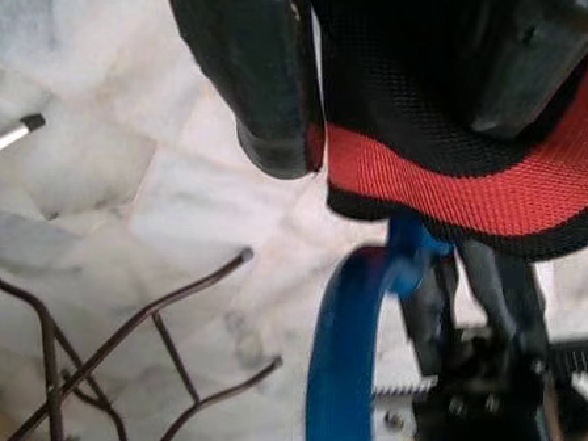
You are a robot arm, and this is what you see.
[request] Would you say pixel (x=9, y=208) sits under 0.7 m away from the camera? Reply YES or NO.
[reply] NO.
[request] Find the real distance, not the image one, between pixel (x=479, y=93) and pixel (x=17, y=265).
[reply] Approx. 1.291 m.
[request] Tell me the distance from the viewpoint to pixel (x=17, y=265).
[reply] Approx. 1.192 m.
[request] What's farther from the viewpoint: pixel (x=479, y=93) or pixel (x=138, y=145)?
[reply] Pixel (x=138, y=145).
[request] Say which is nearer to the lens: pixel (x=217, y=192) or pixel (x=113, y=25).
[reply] Pixel (x=113, y=25).
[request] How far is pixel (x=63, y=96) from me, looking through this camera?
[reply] Approx. 0.918 m.
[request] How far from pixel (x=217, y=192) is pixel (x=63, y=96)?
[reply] Approx. 0.313 m.
